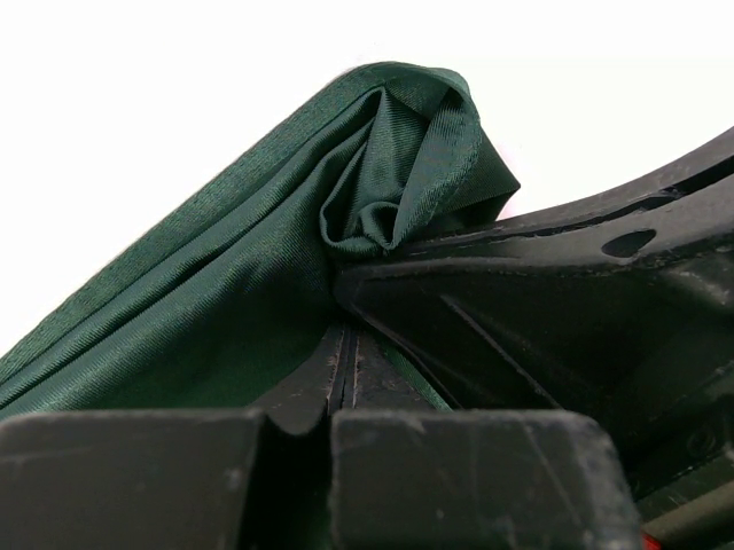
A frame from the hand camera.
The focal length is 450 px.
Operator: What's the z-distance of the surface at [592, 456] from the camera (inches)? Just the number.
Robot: 1.2
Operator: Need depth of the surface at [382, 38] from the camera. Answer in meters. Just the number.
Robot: 0.123
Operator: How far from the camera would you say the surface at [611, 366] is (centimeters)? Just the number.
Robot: 8.9
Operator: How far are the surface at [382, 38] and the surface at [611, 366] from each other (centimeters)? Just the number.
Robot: 10.1
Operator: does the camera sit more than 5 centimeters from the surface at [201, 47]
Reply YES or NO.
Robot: YES
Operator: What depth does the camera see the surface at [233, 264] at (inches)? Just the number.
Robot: 4.5
